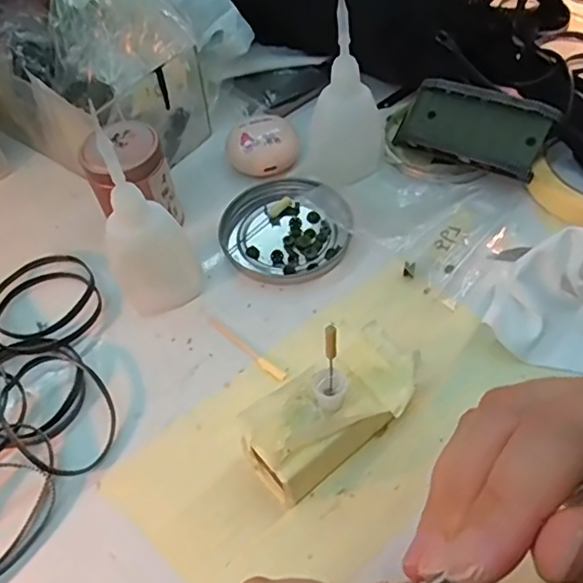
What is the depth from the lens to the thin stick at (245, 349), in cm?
31.9
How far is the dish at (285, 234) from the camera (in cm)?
36.5
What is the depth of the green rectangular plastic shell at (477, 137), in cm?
37.3
